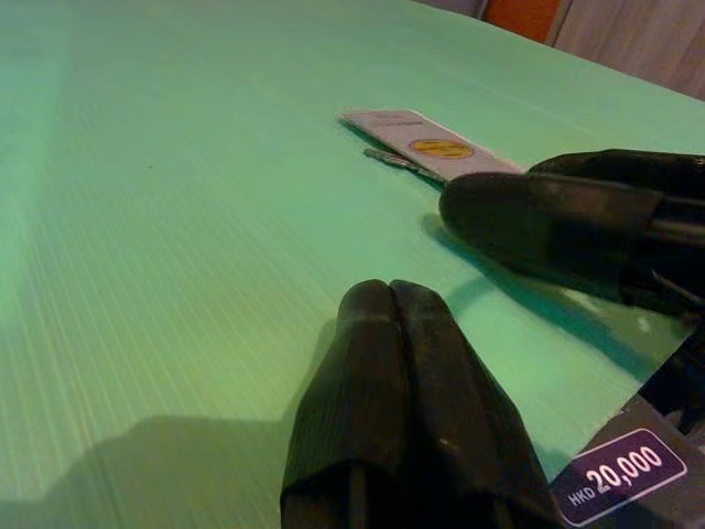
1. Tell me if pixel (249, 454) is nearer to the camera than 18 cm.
yes
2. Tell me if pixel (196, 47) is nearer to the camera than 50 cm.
yes
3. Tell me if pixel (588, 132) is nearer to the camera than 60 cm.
yes
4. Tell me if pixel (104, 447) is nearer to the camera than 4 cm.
no
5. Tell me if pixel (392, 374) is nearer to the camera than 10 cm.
yes
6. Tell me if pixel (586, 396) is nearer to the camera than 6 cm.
no
